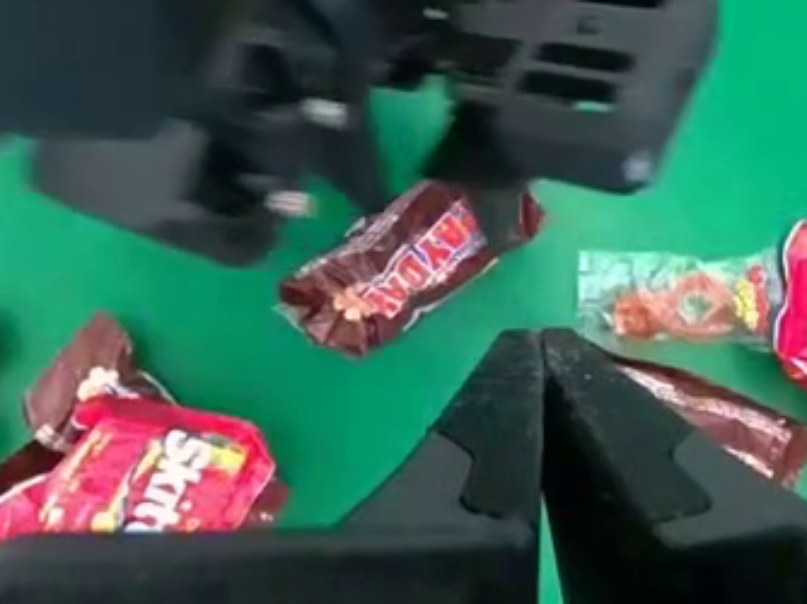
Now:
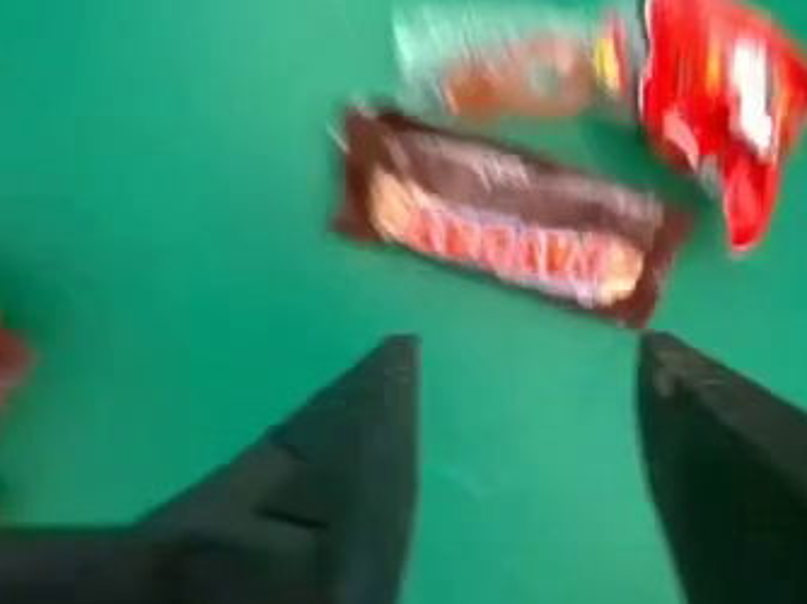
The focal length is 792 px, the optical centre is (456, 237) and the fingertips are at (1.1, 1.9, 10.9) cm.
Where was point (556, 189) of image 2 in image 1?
[700, 408]
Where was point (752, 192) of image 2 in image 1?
out of view
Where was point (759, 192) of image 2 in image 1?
out of view
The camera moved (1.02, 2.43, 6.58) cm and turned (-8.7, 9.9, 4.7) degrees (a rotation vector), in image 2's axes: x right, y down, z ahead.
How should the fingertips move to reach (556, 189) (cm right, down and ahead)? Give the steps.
Match in image 1: (700, 408)
Lens distortion: small
Corrected for the turn = (700, 408) rotated by (8.7, -9.9, -4.7) degrees = (561, 267)
Shift in y = 267 − 189 = 78 px
Pixels from centre = 267 − 237 = 30 px
Depth = (focal length × move down − pixels from centre × move ahead) / shift = (792 × 2.43 − 30 × 6.58) / 78 = (1924.56 − 197.4) / 78 = 1727.16 / 78 = 22.1 cm
Right of the camera = (x − centre x) × depth / focal length = (556 − 456) × 22.1 / 792 = 2.8 cm
Down from the camera = (y − centre y) × depth / focal length = (189 − 237) × 22.1 / 792 = -1.3 cm
Offset = (right, down, depth) − fingertips = (2.8, -1.3, 22.1) − (1.1, 1.9, 10.9) = (1.7, -3.2, 11.2) cm
If I closed now, would that point be between the fingertips? no
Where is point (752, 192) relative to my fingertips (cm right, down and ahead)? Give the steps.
Match in image 1: out of view, so can't triangulate
Estimated depth ≈ 22.3 cm
Right of the camera = (x − centre x) × depth / focal length = (752 − 456) × 22.3 / 792 = 8.3 cm
Down from the camera = (y − centre y) × depth / focal length = (192 − 237) × 22.3 / 792 = -1.3 cm
Offset = (right, down, depth) − fingertips = (8.3, -1.3, 22.3) − (1.1, 1.9, 10.9) = (7.2, -3.2, 11.4) cm
If I closed now, would that point be between the fingertips? no
